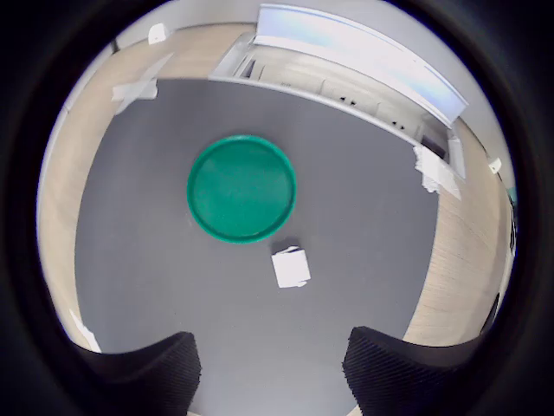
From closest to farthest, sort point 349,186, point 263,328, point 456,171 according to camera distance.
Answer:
point 263,328 → point 349,186 → point 456,171

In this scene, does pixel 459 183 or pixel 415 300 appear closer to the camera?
pixel 415 300

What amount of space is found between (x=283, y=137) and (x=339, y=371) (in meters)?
0.224

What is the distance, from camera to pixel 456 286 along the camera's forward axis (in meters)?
0.197

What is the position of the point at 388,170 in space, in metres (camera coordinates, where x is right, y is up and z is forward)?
(0.101, 0.041, 0.203)

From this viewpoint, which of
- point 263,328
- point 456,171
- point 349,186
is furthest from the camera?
point 456,171

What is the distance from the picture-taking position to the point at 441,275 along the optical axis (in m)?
0.197

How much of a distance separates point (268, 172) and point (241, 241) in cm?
5.7

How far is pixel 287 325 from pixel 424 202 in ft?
0.572

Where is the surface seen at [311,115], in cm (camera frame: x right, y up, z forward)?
(2.9, 9.0, 20.4)

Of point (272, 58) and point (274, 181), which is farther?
point (272, 58)

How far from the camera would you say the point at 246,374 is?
0.553 feet

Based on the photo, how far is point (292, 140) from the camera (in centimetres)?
19.9

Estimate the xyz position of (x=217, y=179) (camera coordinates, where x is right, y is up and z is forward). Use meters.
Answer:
(-0.048, 0.028, 0.188)

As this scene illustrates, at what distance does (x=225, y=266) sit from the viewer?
181mm

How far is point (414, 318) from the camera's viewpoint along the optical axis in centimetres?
18.8

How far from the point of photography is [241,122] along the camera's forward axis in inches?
7.80

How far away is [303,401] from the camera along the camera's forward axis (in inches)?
6.57

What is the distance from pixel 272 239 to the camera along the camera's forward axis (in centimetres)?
18.7

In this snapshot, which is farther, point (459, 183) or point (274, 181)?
point (459, 183)

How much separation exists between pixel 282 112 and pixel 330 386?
270 millimetres

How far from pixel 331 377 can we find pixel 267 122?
24.7 cm

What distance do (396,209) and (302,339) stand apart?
141 mm
